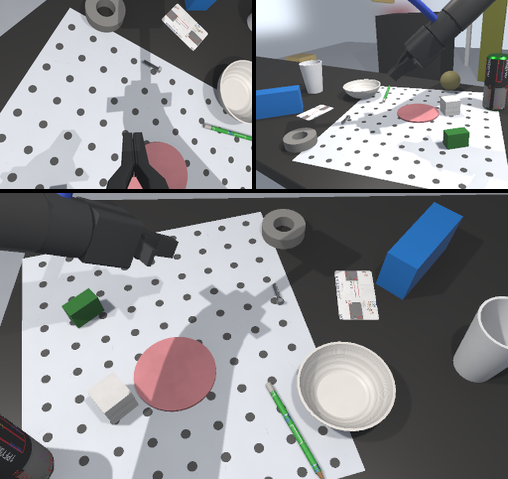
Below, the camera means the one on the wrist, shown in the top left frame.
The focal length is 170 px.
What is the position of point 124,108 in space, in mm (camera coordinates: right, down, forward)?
(-2, 24, 274)

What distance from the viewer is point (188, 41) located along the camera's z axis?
32.0cm

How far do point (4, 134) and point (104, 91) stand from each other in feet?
0.496

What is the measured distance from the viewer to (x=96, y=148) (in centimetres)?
25.6

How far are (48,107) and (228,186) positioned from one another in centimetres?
33.0

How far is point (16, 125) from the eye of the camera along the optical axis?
0.784 feet

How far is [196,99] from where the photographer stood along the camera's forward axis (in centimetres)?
30.4

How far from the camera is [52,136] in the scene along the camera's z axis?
246 mm

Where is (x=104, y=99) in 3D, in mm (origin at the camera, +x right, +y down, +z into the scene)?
(-35, 7, 270)

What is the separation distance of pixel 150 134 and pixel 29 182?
0.189 metres

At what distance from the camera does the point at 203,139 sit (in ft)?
0.967

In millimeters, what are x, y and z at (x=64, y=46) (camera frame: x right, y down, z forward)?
(-99, -77, 270)

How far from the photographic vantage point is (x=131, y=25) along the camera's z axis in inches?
11.85

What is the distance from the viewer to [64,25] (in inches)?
10.87

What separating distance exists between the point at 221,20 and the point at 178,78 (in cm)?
16.7

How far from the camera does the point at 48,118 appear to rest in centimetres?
24.9

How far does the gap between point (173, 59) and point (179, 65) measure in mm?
14
